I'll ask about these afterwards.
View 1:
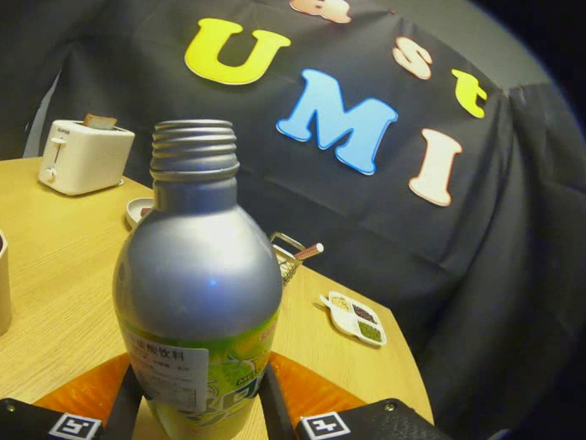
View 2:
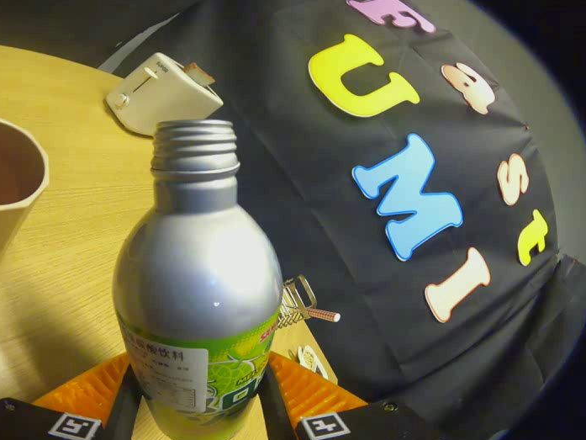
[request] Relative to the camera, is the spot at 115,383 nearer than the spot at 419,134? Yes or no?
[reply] Yes
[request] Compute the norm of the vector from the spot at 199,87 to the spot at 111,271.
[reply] It comes to 46.1 cm.
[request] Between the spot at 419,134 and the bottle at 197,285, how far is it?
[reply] ~86.6 cm
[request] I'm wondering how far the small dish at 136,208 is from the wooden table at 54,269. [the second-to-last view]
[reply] About 28.7 cm apart.
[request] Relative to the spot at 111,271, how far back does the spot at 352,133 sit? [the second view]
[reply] Just about 49.4 cm.
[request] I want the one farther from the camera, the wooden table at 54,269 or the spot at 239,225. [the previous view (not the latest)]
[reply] The wooden table at 54,269, it's more distant.
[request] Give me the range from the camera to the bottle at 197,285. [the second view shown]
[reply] 7.1 cm or so.
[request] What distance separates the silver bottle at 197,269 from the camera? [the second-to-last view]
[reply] It's about 7.2 cm away.
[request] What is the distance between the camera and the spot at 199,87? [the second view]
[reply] Its depth is about 49.9 cm.
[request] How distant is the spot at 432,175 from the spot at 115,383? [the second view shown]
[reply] Close to 87.7 cm.
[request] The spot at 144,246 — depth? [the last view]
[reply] It's roughly 7.3 cm from the lens.
